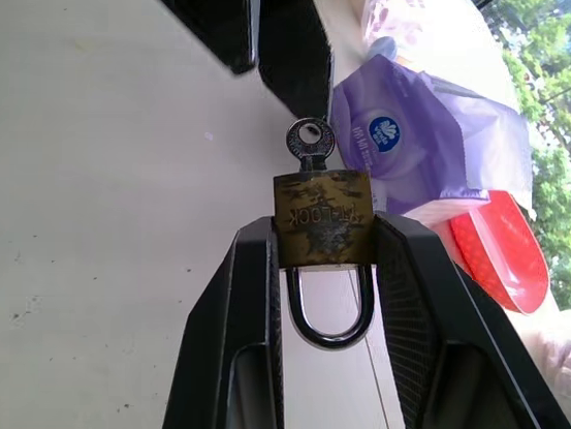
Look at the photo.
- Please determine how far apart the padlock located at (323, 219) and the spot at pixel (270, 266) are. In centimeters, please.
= 2.6
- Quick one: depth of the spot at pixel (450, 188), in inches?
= 10.7
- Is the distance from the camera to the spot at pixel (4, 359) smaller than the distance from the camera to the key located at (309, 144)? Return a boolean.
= False
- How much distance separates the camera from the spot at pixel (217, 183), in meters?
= 0.240
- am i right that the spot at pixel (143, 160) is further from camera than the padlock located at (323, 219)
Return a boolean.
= True
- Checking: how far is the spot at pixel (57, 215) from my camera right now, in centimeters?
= 17.2
